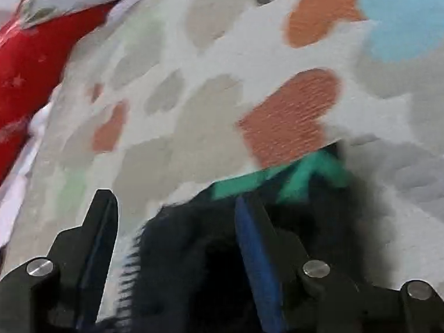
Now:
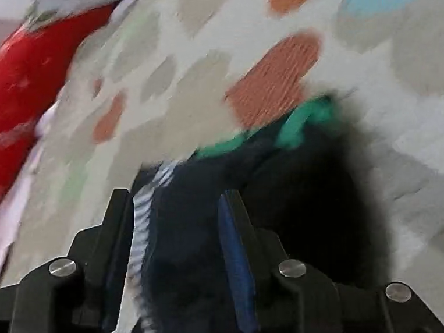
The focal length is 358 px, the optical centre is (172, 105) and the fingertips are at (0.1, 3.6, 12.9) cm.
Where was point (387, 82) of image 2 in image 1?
[404, 134]
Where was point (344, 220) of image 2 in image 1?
[357, 267]
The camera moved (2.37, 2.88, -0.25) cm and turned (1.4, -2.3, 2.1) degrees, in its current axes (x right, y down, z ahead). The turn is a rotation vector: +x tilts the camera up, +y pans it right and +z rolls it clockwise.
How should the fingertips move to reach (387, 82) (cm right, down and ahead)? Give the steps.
Same point in image 1: (404, 134)
Lens distortion: too large to triangulate
Estimated depth ≈ 17.4 cm
Right of the camera ≈ 12.0 cm
Down from the camera ≈ -1.3 cm
Offset = (right, down, depth) − fingertips = (12.0, -1.3, 17.4) − (0.1, 3.6, 12.9) = (11.9, -4.9, 4.5) cm
Would closing now pinch that exact spot? no
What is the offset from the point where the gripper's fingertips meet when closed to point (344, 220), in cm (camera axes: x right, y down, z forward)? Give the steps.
Same point in image 1: (357, 267)
Lens distortion: too large to triangulate
Estimated depth ≈ 15.3 cm
Right of the camera ≈ 8.4 cm
Down from the camera ≈ 5.6 cm
Offset = (right, down, depth) − fingertips = (8.4, 5.6, 15.3) − (0.1, 3.6, 12.9) = (8.3, 2.0, 2.4) cm
Would closing now pinch that exact spot? no
